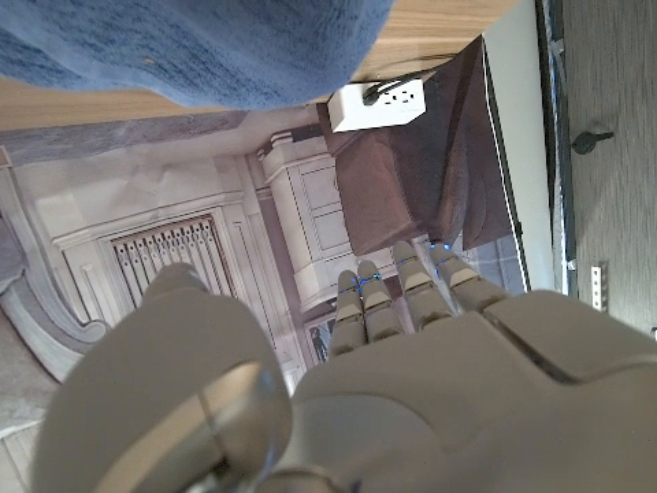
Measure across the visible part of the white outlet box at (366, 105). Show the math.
Physical size ≈ 14.8 cm
Opposite edges: (329, 109), (423, 99)
Size in the image = √((423 - 329)² + (109 - 99)²) = 95 px
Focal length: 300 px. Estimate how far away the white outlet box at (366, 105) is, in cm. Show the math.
Depth = focal length · physical size / size in the image = 300 · 14.8 / 95 = 46.7 cm
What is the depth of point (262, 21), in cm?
11.2
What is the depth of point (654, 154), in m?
1.241
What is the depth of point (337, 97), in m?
0.456
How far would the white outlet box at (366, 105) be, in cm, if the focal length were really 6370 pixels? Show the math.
Depth = focal length · physical size / size in the image = 6370 · 14.8 / 95 = 992.4 cm
